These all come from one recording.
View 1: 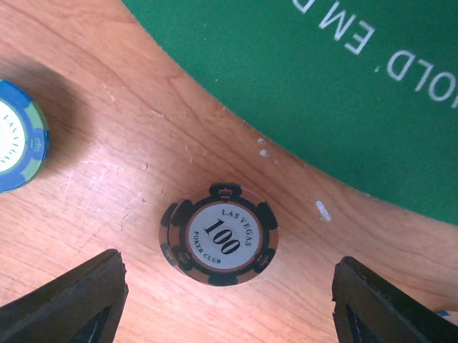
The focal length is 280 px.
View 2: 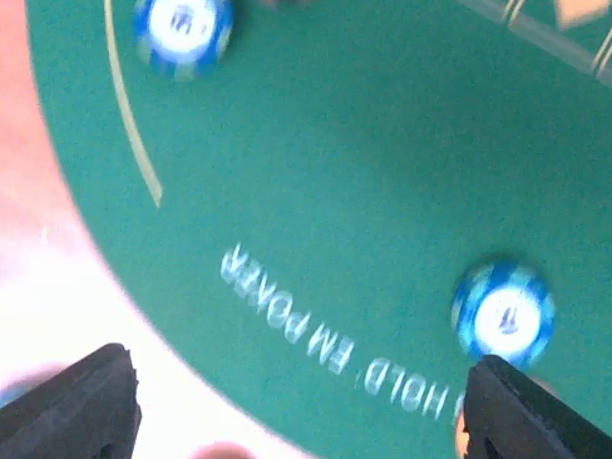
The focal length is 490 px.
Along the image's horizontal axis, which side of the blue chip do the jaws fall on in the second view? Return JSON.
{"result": "left"}

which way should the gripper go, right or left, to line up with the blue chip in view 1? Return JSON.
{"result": "left"}

